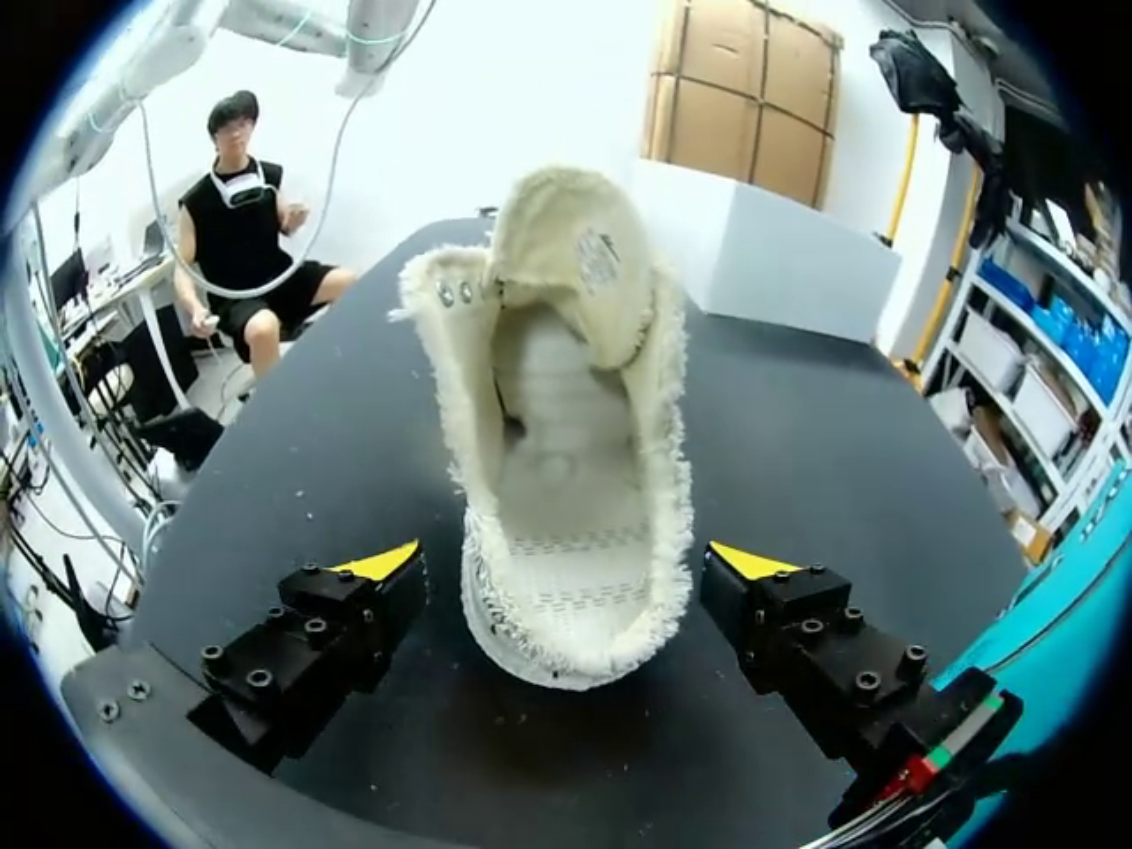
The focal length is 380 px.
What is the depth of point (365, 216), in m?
1.255
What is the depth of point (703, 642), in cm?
11.9
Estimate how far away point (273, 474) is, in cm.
15.5
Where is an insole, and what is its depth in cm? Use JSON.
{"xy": [572, 499], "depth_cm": 15.6}
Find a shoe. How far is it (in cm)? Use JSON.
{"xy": [563, 264], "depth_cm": 15.8}
